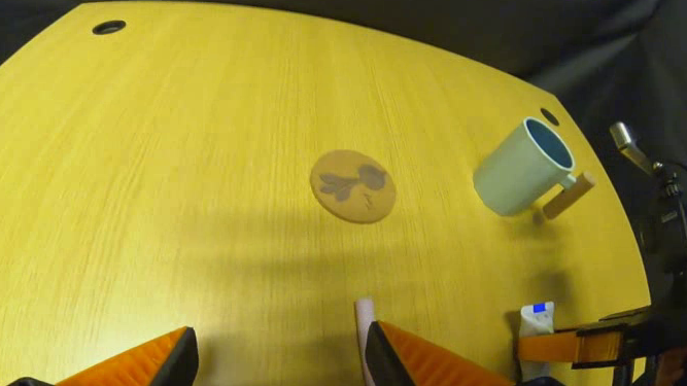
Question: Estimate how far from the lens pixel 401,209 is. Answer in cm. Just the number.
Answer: 29.1

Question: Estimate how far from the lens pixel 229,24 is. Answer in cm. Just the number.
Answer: 41.8

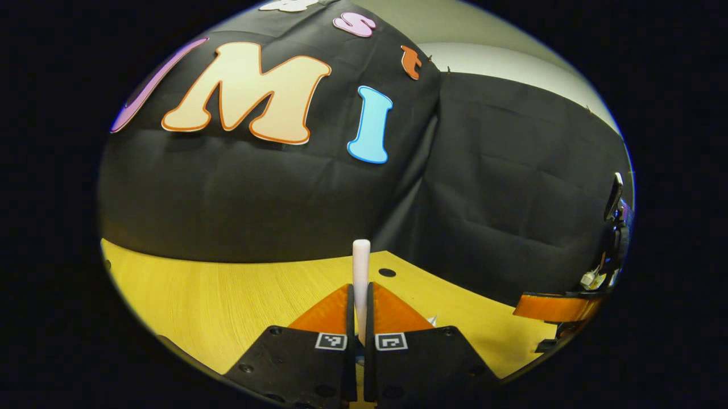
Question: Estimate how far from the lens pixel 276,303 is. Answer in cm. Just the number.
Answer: 28.4

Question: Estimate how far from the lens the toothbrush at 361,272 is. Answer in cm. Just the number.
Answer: 12.0

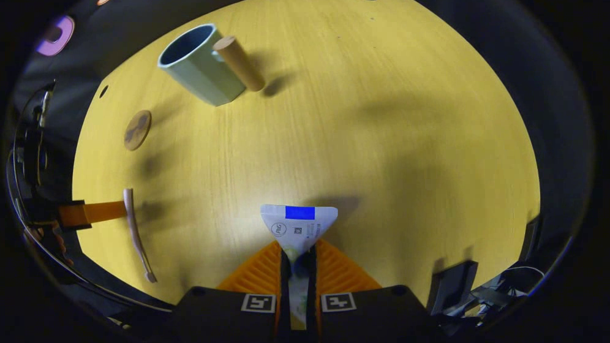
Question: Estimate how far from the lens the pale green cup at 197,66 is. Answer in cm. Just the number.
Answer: 14.6

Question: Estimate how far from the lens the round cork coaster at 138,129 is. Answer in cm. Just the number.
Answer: 25.0

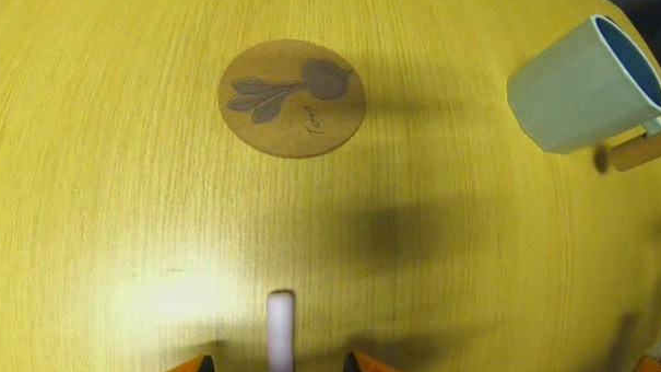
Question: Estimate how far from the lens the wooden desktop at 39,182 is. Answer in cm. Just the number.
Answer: 13.8

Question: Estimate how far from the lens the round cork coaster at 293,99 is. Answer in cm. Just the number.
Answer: 18.0

